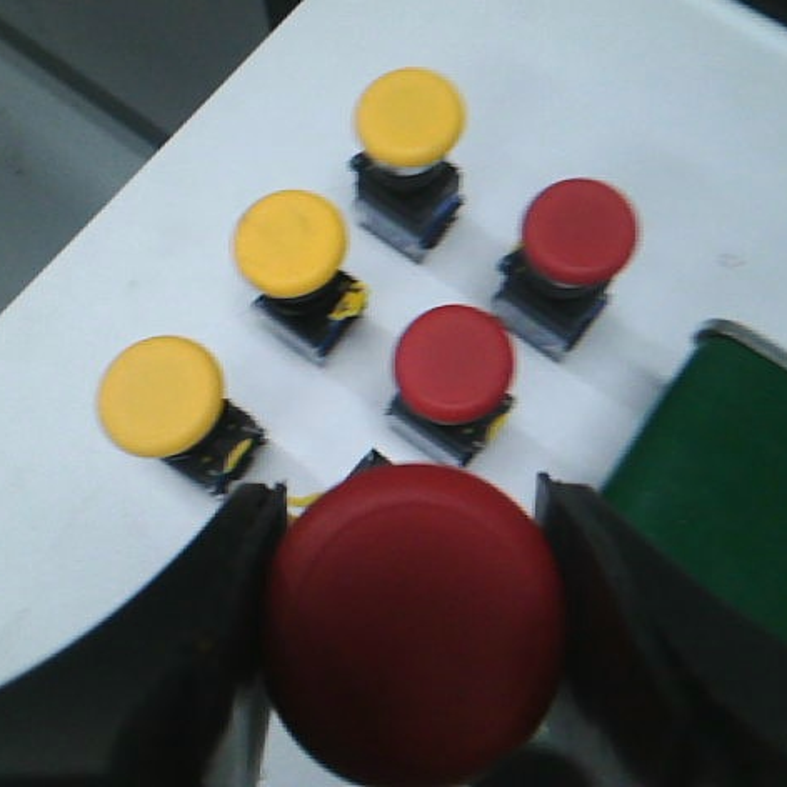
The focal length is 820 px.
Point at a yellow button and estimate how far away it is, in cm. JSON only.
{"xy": [162, 387], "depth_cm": 24.8}
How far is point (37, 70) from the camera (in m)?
1.291
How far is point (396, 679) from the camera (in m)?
0.098
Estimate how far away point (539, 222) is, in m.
0.265
